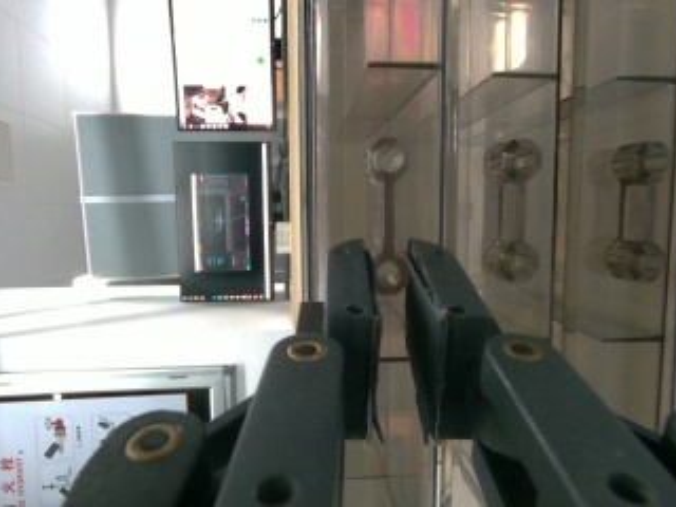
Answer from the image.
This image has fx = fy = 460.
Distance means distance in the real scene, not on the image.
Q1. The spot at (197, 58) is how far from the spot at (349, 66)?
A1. 1.659 meters.

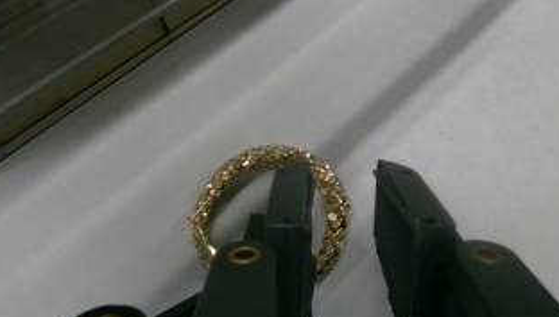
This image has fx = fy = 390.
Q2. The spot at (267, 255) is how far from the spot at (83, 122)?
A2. 0.106 meters.

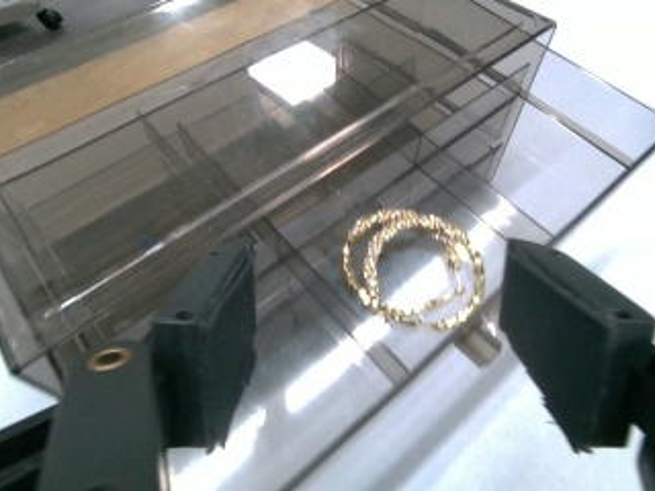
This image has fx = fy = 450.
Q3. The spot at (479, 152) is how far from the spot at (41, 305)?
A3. 0.203 meters.

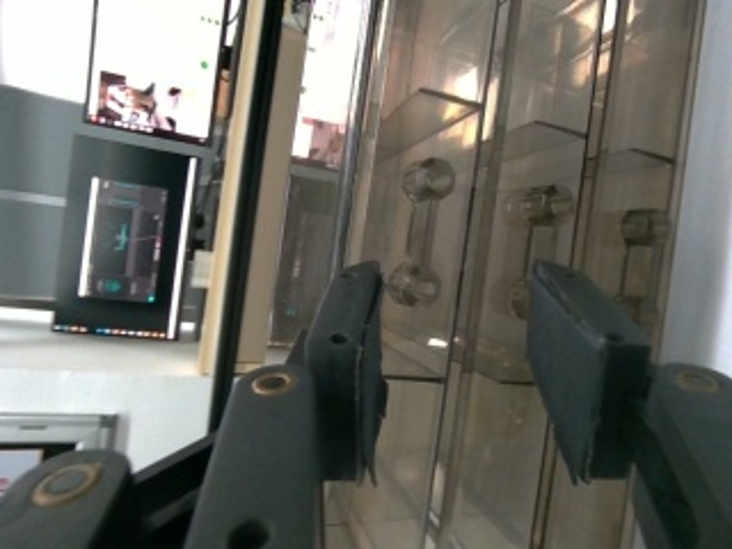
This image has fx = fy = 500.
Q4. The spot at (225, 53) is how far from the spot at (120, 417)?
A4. 1.054 meters.

